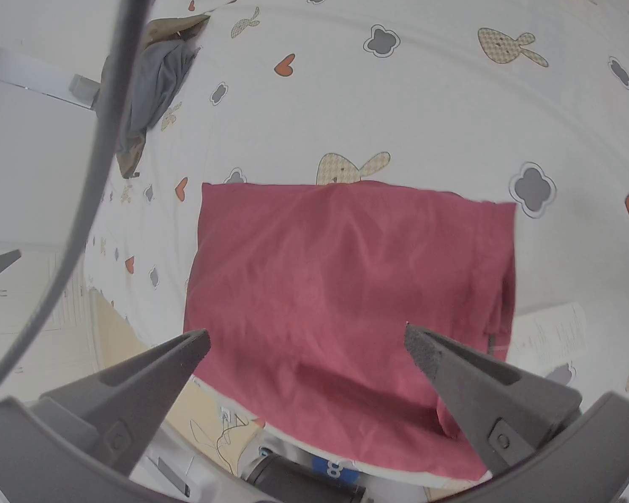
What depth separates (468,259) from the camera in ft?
0.420

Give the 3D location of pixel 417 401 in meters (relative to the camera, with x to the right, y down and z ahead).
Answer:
(0.084, 0.125, 0.154)

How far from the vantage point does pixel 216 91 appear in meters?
0.314

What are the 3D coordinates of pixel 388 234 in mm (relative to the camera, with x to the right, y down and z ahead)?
(52, -11, 148)

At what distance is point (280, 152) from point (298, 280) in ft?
0.558

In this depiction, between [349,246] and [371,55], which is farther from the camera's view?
[371,55]

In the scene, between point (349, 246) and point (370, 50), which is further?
point (370, 50)

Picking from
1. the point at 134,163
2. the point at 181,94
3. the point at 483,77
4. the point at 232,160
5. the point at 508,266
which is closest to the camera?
the point at 508,266

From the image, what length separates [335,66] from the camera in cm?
21.9

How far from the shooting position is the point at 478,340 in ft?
0.419

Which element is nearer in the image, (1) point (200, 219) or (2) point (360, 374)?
(2) point (360, 374)

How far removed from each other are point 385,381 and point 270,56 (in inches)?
17.34

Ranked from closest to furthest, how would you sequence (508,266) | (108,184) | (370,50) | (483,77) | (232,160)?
(508,266) → (483,77) → (370,50) → (232,160) → (108,184)

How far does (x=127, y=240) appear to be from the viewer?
459 mm

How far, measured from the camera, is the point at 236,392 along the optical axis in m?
0.187

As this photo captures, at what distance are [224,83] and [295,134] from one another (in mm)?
217

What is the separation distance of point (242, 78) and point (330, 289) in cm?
36.3

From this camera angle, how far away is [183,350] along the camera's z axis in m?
0.073

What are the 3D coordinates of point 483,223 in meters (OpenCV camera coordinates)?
(0.111, -0.016, 0.122)

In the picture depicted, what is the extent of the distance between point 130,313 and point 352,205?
2.025 feet

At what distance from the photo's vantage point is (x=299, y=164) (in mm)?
243

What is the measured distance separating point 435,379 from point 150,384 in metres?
0.098

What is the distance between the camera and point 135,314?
1.447ft
